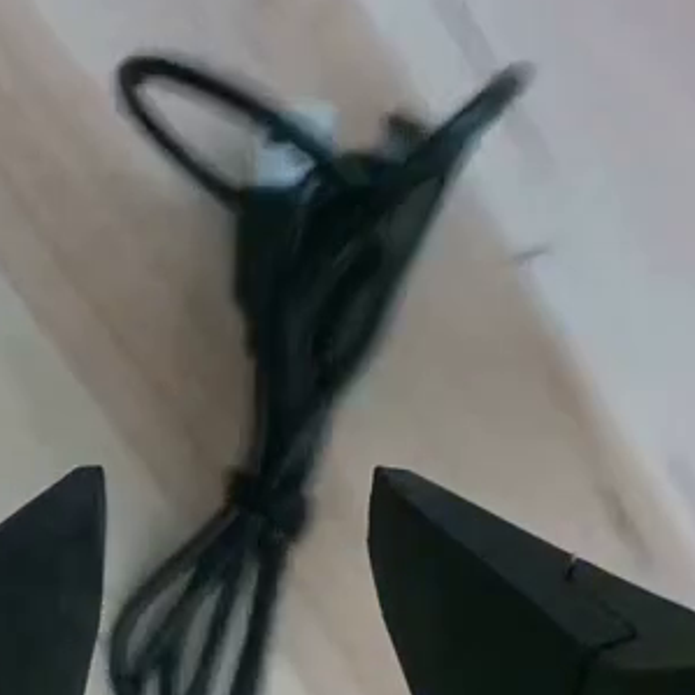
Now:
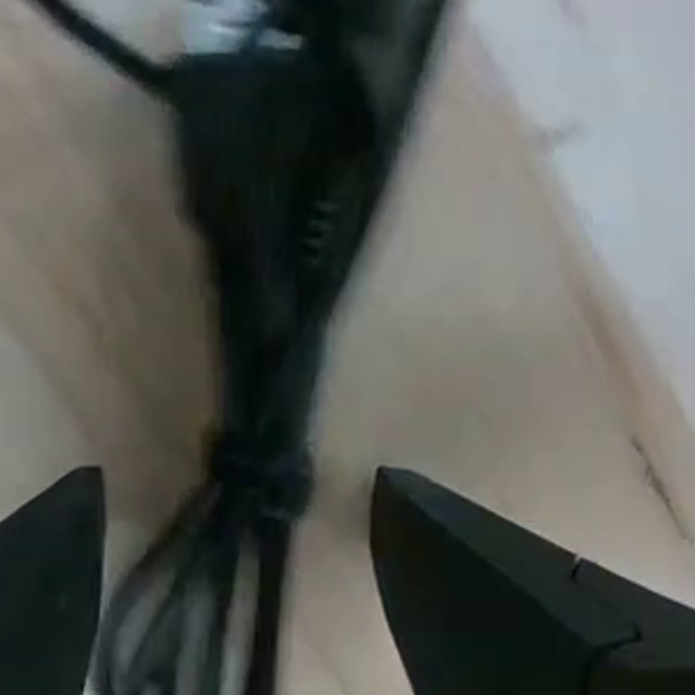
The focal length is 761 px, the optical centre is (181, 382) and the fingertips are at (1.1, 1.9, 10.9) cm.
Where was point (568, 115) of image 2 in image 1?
[541, 235]
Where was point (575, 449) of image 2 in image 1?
[555, 492]
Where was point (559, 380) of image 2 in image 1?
[540, 438]
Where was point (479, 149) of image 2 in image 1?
[473, 260]
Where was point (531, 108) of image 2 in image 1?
[512, 230]
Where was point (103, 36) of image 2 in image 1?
[200, 167]
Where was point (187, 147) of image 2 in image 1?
[240, 243]
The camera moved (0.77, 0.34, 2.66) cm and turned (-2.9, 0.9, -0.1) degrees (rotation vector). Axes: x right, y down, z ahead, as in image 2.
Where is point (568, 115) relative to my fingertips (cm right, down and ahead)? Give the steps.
Same point in image 1: (541, 235)
Lens distortion: small
Corrected for the turn = (541, 235) rotated by (2.9, -0.9, 0.1) degrees = (531, 196)
Shift in y = 196 - 115 = 81 px
Pixels from centre = 196 - 382 = -186 px
Depth = (focal length · move down - pixels from centre · move ahead) / shift = (761 · 0.34 - (-186) · 2.66) / 81 = (258.74 - (-494.76)) / 81 = 753.5 / 81 = 9.3 cm
Right of the camera = (x - centre x) · depth / focal length = (568 - 181) · 9.3 / 761 = 4.7 cm
Down from the camera = (y - centre y) · depth / focal length = (115 - 382) · 9.3 / 761 = -3.3 cm
From the fingertips = (right, down, depth) - fingertips = (4.7, -3.3, 9.3) - (1.1, 1.9, 10.9) = (3.6, -5.2, -1.6) cm
If I closed now, would that point be between the fingertips? no
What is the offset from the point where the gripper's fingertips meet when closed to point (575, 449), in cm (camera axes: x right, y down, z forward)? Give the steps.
Same point in image 1: (555, 492)
Lens distortion: small
Corrected for the turn = (555, 492) rotated by (2.9, -0.9, 0.1) degrees = (538, 453)
Shift in x = 538 - 575 = -37 px
Pixels from centre = 538 - 181 = 357 px
Depth = (focal length · move right - pixels from centre · move ahead) / shift = (761 · 0.77 - 357 · 2.66) / (-37) = (585.97 - 949.62) / (-37) = -363.65 / (-37) = 9.8 cm
Right of the camera = (x - centre x) · depth / focal length = (575 - 181) · 9.8 / 761 = 5.1 cm
Down from the camera = (y - centre y) · depth / focal length = (449 - 382) · 9.8 / 761 = 0.9 cm
From the fingertips = (right, down, depth) - fingertips = (5.1, 0.9, 9.8) - (1.1, 1.9, 10.9) = (4.0, -1.0, -1.1) cm
If I closed now, would that point be between the fingertips? maybe
